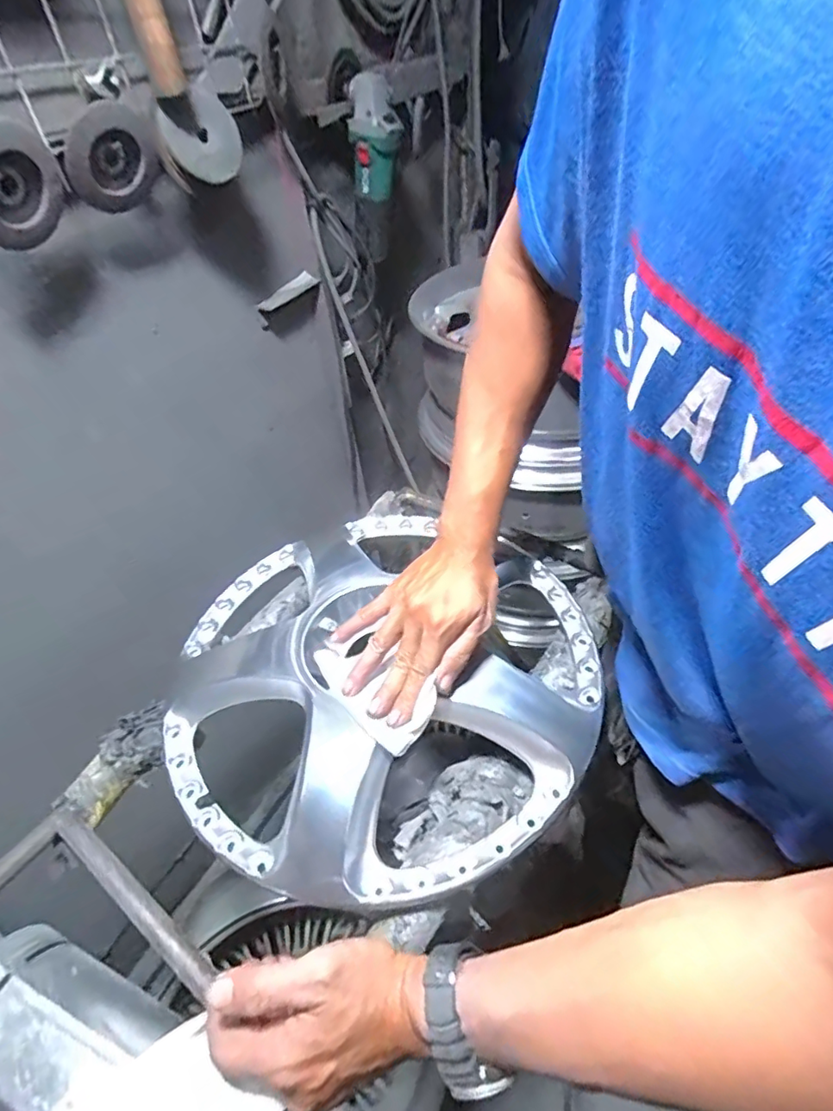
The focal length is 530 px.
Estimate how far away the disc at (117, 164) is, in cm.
54.8
